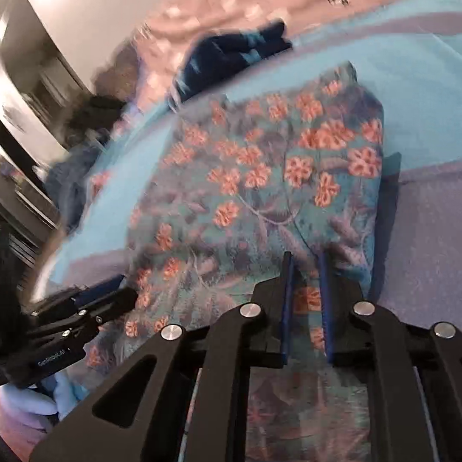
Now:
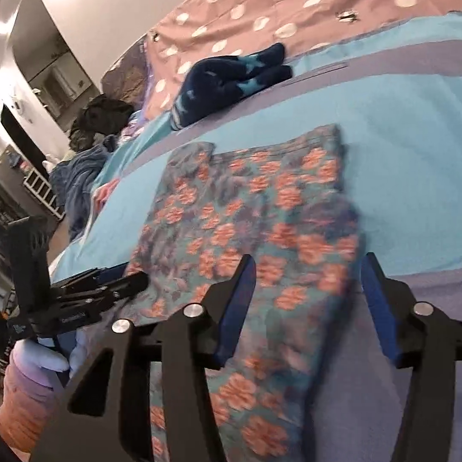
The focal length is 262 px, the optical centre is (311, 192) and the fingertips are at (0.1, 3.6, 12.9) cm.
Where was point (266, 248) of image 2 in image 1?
[293, 152]
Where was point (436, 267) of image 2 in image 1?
out of view
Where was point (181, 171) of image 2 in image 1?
[190, 121]
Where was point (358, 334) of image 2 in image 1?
[404, 217]
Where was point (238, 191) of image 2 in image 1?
[257, 122]
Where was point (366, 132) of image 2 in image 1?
[376, 72]
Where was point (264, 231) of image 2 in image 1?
[292, 141]
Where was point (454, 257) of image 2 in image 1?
out of view
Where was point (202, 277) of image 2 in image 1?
[225, 196]
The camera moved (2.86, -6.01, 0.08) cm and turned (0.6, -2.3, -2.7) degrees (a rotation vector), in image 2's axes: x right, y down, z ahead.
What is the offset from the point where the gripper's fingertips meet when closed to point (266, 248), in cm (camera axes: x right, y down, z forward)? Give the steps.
Match in image 1: (293, 152)
Lens distortion: small
Without the rotation = (293, 152) rotated by (-0.6, 2.3, 2.7) degrees = (305, 154)
Parallax in y = 154 - 248 = -94 px
Pixels from centre = 154 - 192 = -38 px
Depth = (focal length · move down - pixels from centre · move ahead) / parallax = (262 · (-6.01) - (-38) · 0.08) / (-94) = (-1574.62 - (-3.04)) / (-94) = -1571.58 / (-94) = 16.7 cm
Right of the camera ≈ -3.0 cm
Down from the camera ≈ 3.7 cm
Offset = (right, down, depth) - fingertips = (-3.0, 3.7, 16.7) - (0.1, 3.6, 12.9) = (-3.1, 0.1, 3.8) cm
Between the fingers? no
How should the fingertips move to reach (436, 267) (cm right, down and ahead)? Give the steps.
Match in image 1: out of view, so can't triangulate
Estimated depth ≈ 13.7 cm
Right of the camera ≈ 7.3 cm
Down from the camera ≈ 4.4 cm
Offset = (right, down, depth) - fingertips = (7.3, 4.4, 13.7) - (0.1, 3.6, 12.9) = (7.2, 0.8, 0.8) cm
Between the fingers? no
